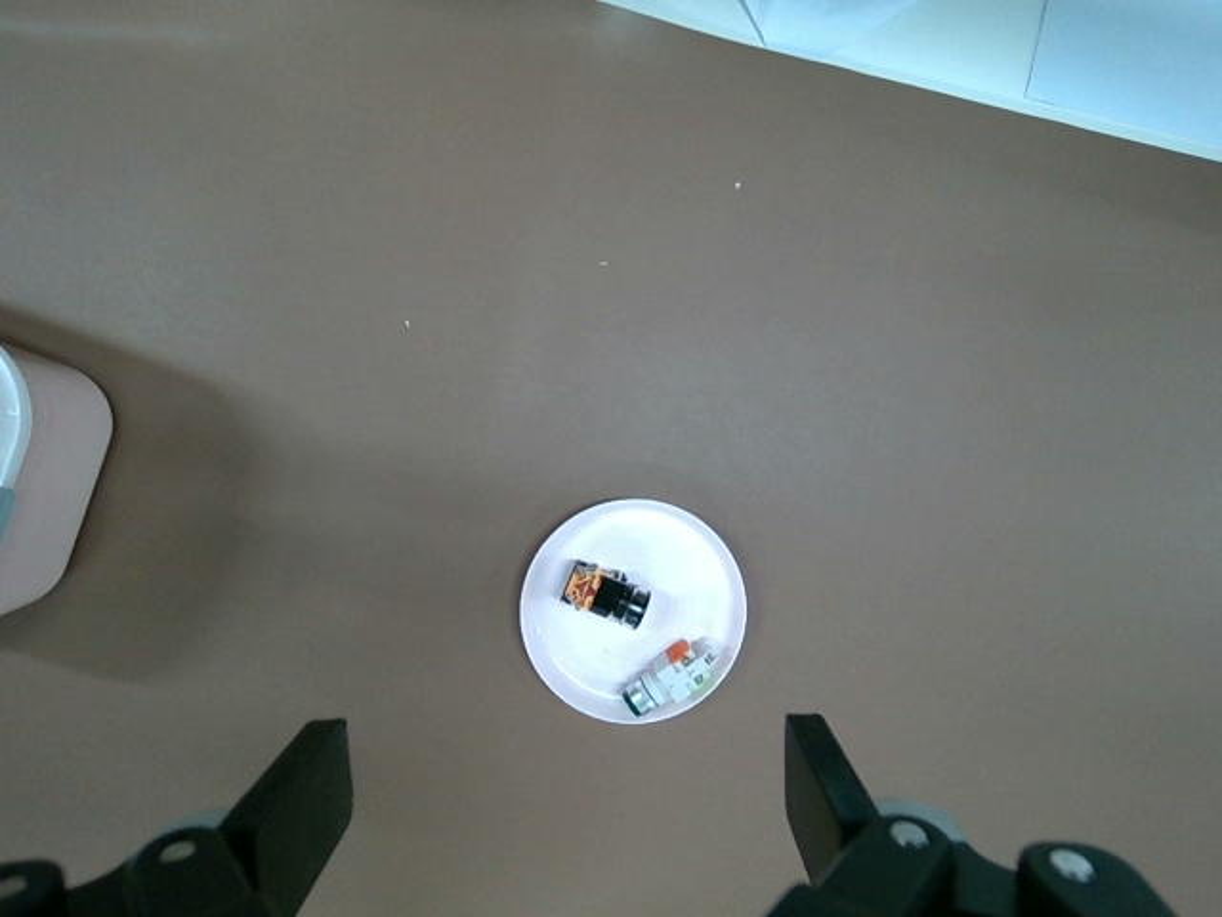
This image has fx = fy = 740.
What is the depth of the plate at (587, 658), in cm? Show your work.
Actual size ≈ 18.5 cm
Opposite edges: (520, 611), (745, 611)
Size in the image = 745 - 520 = 225 px
Distance = focal length · actual size / size in the image = 740 · 18.5 / 225 = 60.8 cm
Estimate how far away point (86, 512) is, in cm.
59.6
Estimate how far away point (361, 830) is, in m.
0.613
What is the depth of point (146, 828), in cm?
60.4
